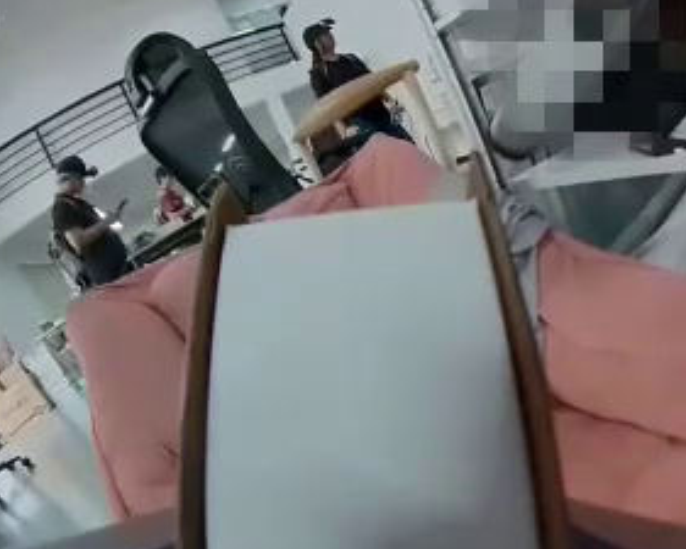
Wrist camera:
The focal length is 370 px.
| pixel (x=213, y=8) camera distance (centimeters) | 538 |
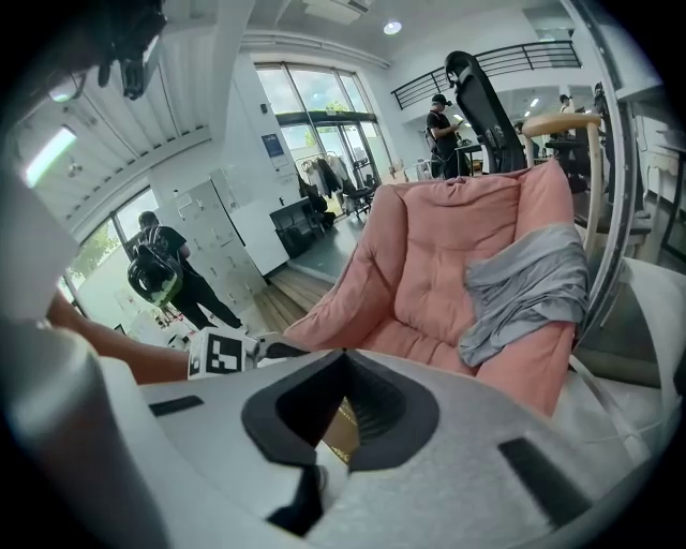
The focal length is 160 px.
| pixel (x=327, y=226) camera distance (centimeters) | 338 |
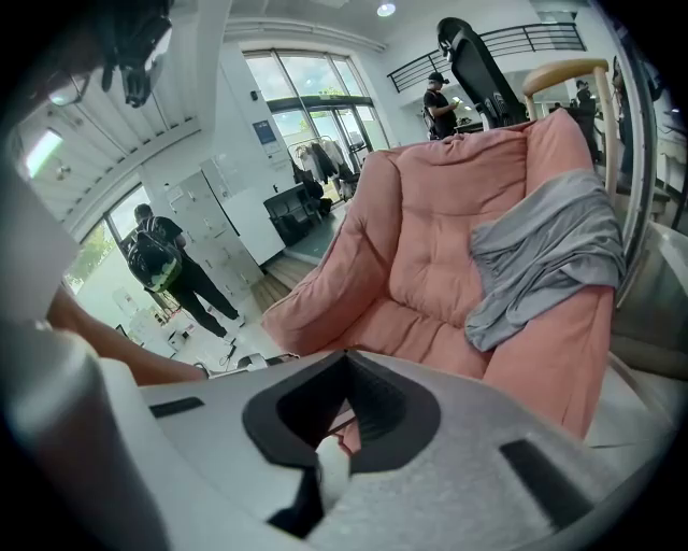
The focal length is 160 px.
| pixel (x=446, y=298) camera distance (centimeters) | 40 |
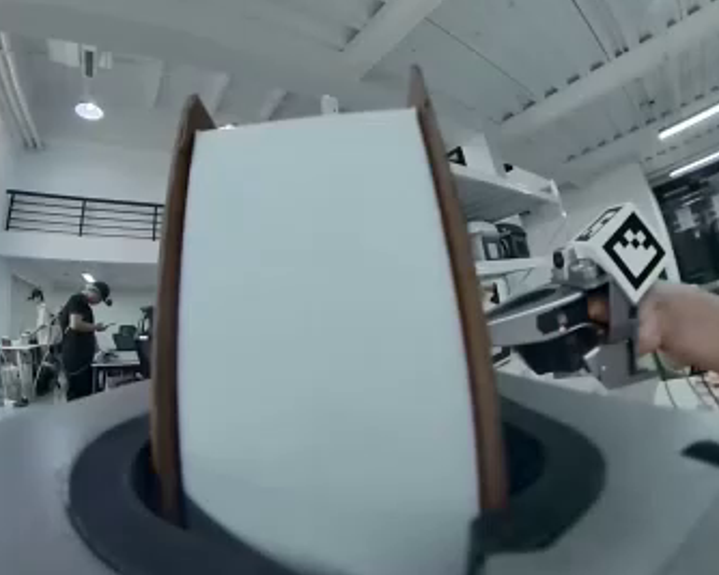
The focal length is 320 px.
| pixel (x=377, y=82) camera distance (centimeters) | 186 |
